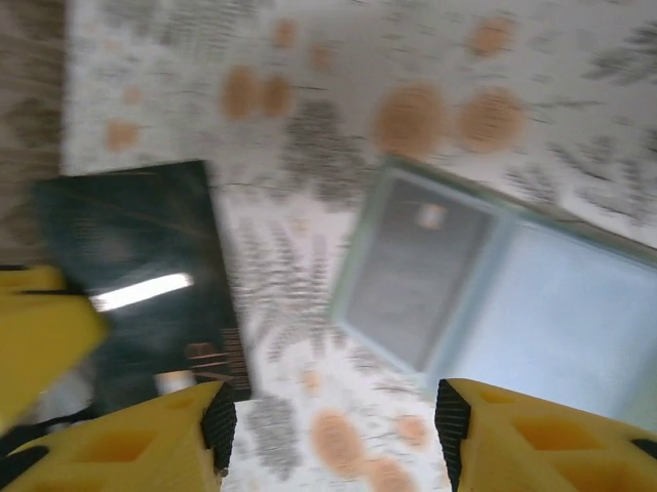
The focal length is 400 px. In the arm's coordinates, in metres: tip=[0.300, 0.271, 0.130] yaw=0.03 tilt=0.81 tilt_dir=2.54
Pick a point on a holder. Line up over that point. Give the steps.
Holder: pixel (482, 287)
Going straight down, the gripper lands at: (493, 323)
Gap right in the picture ~ -0.005 m
Gap up in the picture ~ 0.016 m
Picture right, in the arm's axes = (cos(yaw), sin(yaw)) = (cos(0.03), sin(0.03)) = (1.000, 0.030)
Picture up, in the arm's axes = (-sin(yaw), cos(yaw)) = (-0.030, 1.000)
Move = gap right * picture right + gap up * picture up = -0.005 * (1.000, 0.030) + 0.016 * (-0.030, 1.000) = (-0.005, 0.016) m
Goal = tip + move = (0.300, 0.271) + (-0.005, 0.016) = (0.295, 0.287) m
Length of the move = sqrt((-0.005)**2 + 0.016**2) = 0.017 m
Lined up to begin with (within 0.02 m)? 0.017 < 0.02, so yes
